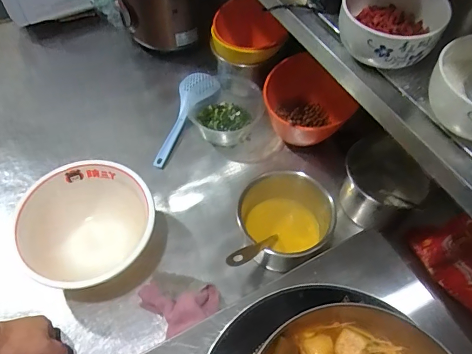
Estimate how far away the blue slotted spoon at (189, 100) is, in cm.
76.9
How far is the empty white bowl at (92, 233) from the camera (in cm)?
60.5
